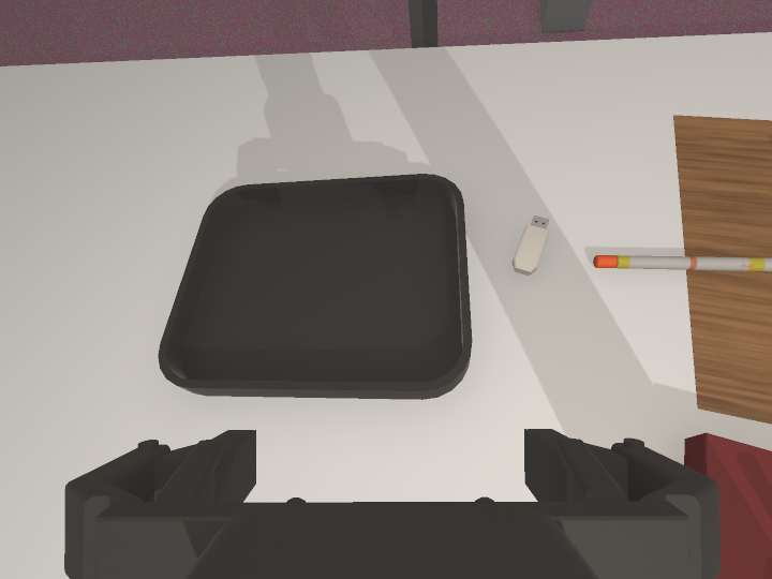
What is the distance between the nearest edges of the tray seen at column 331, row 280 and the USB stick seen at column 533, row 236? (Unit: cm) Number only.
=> 3
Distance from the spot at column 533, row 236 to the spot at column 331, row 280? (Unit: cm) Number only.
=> 16
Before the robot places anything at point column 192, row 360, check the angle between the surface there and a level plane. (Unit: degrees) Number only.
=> 0
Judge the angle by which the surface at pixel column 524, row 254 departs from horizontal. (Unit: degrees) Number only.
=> 1
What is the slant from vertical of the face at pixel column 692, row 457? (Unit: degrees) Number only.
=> 0
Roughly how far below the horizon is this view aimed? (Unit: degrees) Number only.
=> 60
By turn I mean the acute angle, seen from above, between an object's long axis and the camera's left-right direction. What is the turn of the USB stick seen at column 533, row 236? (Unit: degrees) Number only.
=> 65
